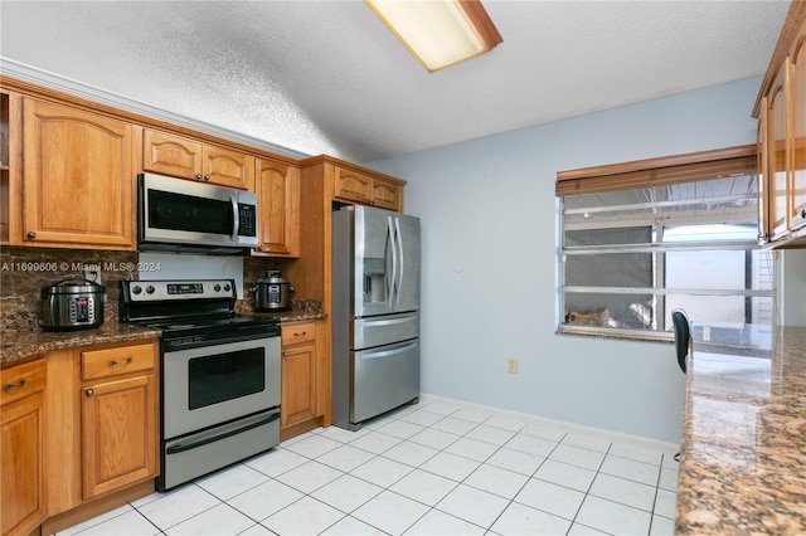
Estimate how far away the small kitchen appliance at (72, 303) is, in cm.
202.0
